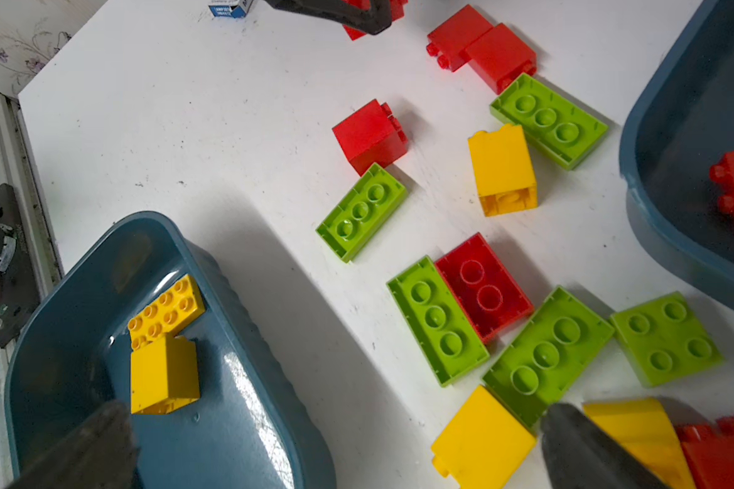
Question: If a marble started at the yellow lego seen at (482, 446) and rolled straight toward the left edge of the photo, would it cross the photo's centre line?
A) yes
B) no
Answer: A) yes

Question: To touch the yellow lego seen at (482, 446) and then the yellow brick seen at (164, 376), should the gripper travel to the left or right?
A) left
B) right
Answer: A) left

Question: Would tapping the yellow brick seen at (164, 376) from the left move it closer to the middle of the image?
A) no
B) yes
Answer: B) yes

